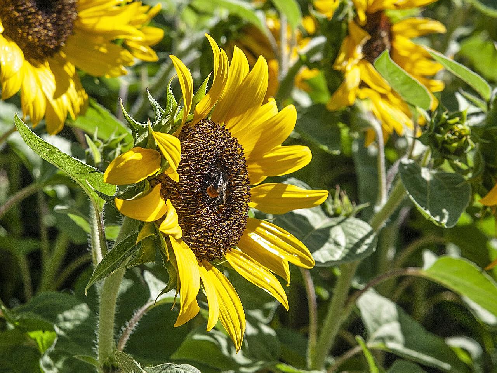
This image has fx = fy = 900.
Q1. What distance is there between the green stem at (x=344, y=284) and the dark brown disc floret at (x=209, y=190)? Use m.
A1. 0.153 metres

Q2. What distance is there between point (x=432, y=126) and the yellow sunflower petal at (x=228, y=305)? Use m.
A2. 0.157 metres

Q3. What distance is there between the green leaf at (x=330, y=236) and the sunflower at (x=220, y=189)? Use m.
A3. 0.093 metres

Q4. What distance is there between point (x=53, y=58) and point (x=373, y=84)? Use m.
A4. 0.196 metres

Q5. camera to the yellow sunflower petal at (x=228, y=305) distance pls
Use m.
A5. 0.422 metres.

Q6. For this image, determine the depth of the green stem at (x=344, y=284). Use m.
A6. Approximately 0.544 metres.

